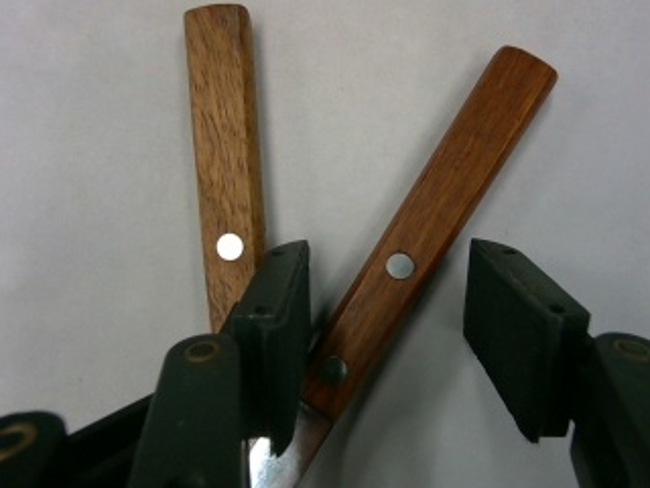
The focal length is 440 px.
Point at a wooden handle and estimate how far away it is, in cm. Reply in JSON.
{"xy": [218, 23], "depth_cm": 10.6}
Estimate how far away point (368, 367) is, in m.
0.097
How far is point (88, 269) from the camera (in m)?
0.110
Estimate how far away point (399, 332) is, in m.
0.109
